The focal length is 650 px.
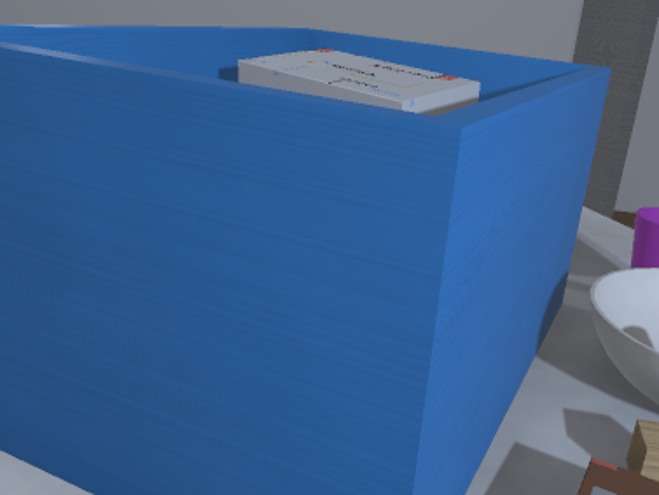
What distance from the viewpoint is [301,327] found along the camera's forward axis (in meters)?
0.253

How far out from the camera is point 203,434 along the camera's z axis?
299mm

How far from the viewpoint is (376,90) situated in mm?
434

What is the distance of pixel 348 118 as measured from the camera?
8.57 inches

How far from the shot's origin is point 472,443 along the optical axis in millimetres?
345

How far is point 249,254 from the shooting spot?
0.839 ft

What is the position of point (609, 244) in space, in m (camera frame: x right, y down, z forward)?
(0.347, -0.005, 0.780)

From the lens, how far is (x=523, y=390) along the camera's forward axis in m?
0.462

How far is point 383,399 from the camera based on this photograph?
244 millimetres

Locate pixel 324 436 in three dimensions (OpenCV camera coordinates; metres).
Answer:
(-0.002, 0.076, 0.264)

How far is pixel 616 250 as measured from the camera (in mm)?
758
